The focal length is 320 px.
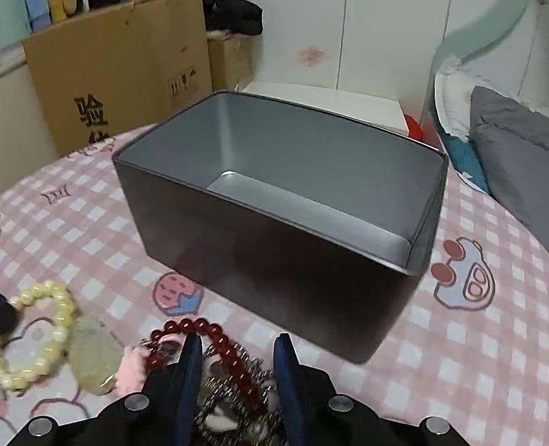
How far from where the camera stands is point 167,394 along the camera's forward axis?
7.5cm

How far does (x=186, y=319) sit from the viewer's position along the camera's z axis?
14.7cm

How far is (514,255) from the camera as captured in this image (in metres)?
0.194

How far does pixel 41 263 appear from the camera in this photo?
17.3 centimetres

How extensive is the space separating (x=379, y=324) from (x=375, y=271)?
2.7 centimetres

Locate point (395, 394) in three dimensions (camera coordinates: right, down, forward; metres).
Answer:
(0.058, 0.075, 0.126)

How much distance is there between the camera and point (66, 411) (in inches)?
4.25

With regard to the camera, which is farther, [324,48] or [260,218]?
[324,48]

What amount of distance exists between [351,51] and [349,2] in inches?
8.17

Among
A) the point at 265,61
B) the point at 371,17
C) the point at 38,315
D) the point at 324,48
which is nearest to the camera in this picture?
the point at 38,315

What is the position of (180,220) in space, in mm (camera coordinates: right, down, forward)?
(-41, -1, 137)

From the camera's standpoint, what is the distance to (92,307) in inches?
5.98

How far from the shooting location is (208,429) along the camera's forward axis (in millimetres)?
102

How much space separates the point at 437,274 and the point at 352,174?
0.079 meters

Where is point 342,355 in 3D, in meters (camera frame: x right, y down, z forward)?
(0.033, 0.060, 0.139)

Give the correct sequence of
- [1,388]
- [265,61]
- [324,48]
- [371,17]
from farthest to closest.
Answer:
[265,61]
[324,48]
[371,17]
[1,388]

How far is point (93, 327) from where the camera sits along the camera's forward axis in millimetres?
142

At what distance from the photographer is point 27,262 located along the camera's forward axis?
17.2 centimetres

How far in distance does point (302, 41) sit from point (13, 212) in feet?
4.098

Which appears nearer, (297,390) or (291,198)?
(297,390)

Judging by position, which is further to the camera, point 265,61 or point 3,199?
point 265,61

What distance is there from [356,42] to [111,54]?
91.6 centimetres

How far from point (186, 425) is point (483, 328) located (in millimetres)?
164
